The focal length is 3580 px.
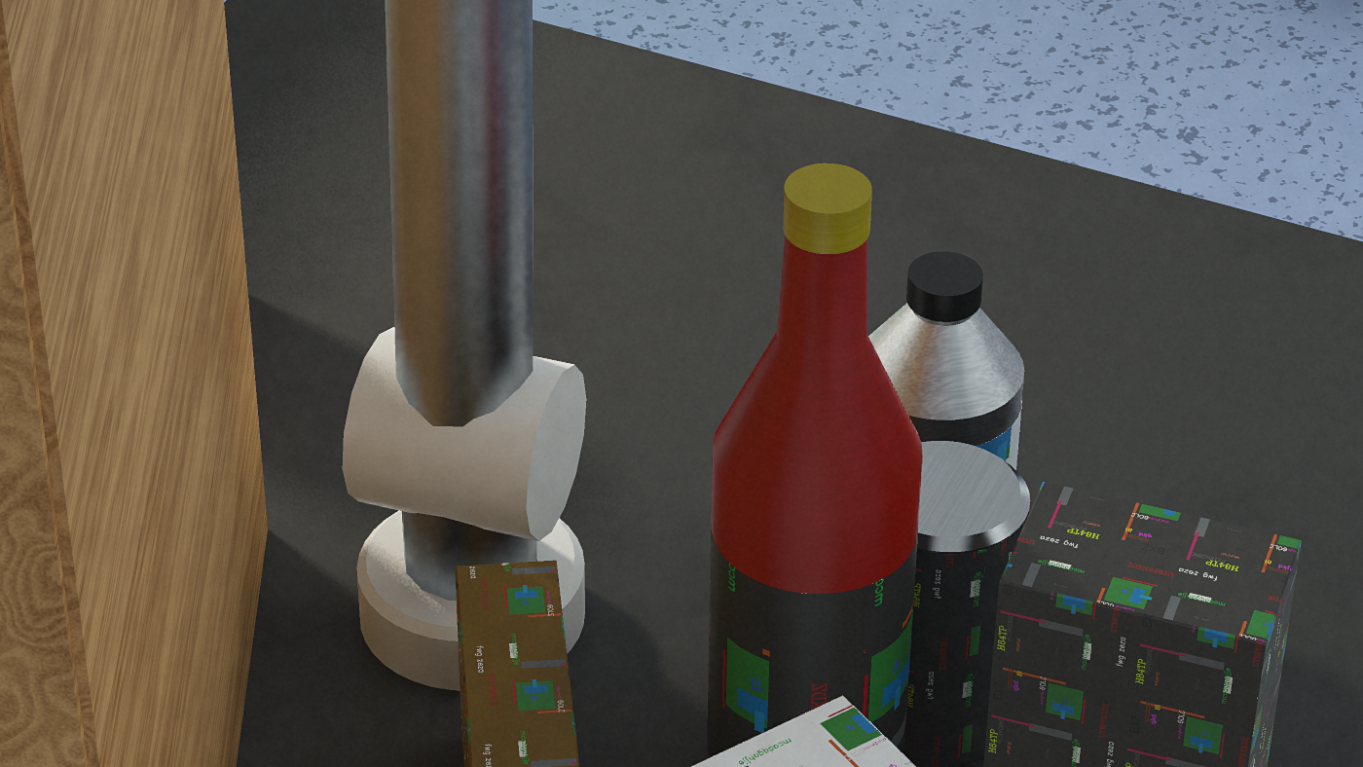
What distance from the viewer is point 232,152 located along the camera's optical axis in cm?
140.5

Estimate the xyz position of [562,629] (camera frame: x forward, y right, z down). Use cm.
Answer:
(135.6, -4.5, 9.3)

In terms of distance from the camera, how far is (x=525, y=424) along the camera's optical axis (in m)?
1.39

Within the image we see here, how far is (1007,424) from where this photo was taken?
1.45 metres

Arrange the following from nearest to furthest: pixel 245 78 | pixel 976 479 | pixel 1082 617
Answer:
pixel 1082 617, pixel 976 479, pixel 245 78

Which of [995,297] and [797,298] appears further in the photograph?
[995,297]

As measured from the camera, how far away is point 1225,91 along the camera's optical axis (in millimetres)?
3151

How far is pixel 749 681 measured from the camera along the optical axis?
132.2 centimetres

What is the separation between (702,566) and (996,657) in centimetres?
24.6

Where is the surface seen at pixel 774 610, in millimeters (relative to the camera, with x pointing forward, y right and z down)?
(1293, 34, 82)

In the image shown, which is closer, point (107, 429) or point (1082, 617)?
point (107, 429)

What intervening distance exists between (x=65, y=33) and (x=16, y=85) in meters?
0.08

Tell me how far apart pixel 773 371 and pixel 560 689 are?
15.8cm

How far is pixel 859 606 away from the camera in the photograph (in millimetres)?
1292

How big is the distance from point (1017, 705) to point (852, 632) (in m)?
0.07

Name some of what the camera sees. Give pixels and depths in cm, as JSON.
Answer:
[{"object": "bottle", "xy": [814, 494], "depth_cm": 126.0}]

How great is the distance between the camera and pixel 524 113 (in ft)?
4.37

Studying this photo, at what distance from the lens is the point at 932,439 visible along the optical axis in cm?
143.7
